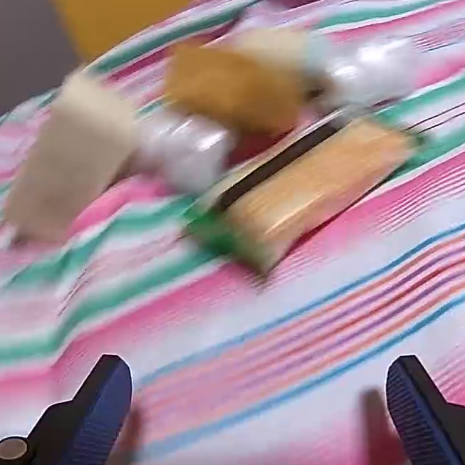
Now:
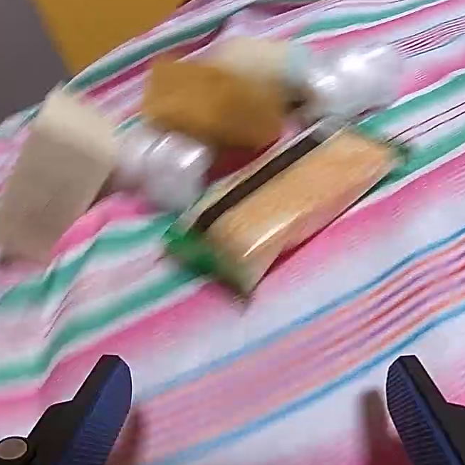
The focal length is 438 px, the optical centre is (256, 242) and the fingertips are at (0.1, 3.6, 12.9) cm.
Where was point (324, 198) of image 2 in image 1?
[342, 184]
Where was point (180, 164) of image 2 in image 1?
[199, 147]
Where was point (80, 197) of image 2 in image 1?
[97, 179]
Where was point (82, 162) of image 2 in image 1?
[102, 144]
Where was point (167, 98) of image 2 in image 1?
[190, 82]
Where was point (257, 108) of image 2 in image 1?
[277, 96]
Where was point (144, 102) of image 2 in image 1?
[166, 86]
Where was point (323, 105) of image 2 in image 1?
[341, 94]
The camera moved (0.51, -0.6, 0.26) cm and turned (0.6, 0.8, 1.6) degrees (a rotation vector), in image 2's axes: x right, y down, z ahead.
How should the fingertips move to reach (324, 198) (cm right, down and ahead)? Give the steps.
Match in image 1: (342, 184)
Lens distortion: too large to triangulate
Estimated depth ≈ 17.8 cm
Right of the camera = (x - centre x) × depth / focal length = (324 - 256) × 17.8 / 438 = 2.8 cm
Down from the camera = (y - centre y) × depth / focal length = (198 - 242) × 17.8 / 438 = -1.8 cm
Offset = (right, down, depth) - fingertips = (2.8, -1.8, 17.8) - (0.1, 3.6, 12.9) = (2.7, -5.4, 4.9) cm
Would the fingertips close on that exact spot? no
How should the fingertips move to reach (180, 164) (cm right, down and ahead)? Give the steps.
Match in image 1: (199, 147)
Lens distortion: small
Without the rotation = (199, 147) rotated by (-0.6, -0.8, -1.6) degrees = (190, 153)
Disparity in y = 153 - 164 = -11 px
Pixels from centre = 153 - 242 = -89 px
Depth = (focal length × move down - pixels from centre × move ahead) / disparity = (438 × (-0.6) - (-89) × 0.26) / (-11) = (-262.8 - (-23.14)) / (-11) = -239.66 / (-11) = 21.8 cm
Right of the camera ≈ -3.9 cm
Down from the camera ≈ -4.0 cm
Offset = (right, down, depth) - fingertips = (-3.9, -4.0, 21.8) - (0.1, 3.6, 12.9) = (-4.0, -7.6, 8.9) cm
Would the fingertips close on that exact spot? no
